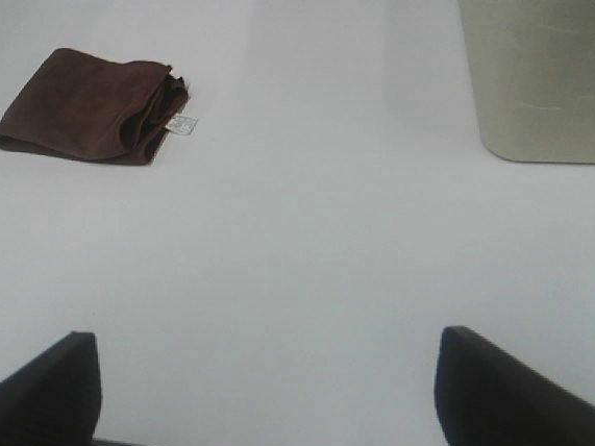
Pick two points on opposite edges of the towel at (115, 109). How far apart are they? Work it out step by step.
Real size: about 18.7 cm
Opposite edges: (16, 96), (195, 121)
Apparent size = sqrt((195 - 16)^2 + (121 - 96)^2) = 181 px
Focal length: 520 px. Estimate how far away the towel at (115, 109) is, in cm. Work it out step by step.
Distance = focal length * real size / apparent size = 520 * 18.7 / 181 = 53.7 cm
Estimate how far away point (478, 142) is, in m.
0.468
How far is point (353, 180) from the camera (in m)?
0.455
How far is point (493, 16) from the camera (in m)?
0.424
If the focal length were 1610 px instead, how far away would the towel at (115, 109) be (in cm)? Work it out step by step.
Distance = focal length * real size / apparent size = 1610 * 18.7 / 181 = 166.3 cm
